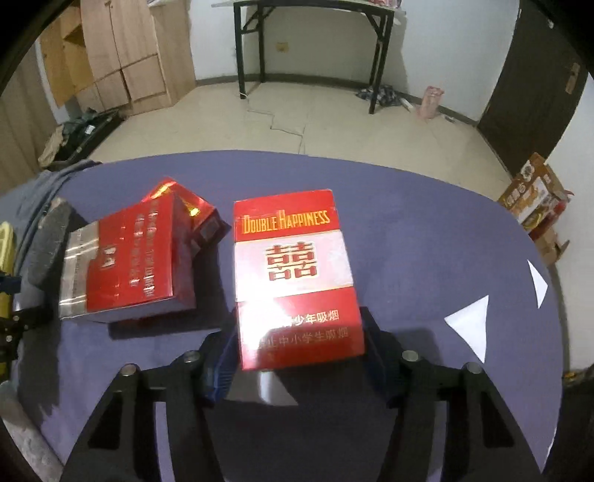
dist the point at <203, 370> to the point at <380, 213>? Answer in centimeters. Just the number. 20.0
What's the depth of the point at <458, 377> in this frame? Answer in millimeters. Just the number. 61
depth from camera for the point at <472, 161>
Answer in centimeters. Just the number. 115.1
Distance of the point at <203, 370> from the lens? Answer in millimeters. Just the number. 75
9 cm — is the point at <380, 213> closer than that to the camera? no
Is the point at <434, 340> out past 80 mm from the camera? yes
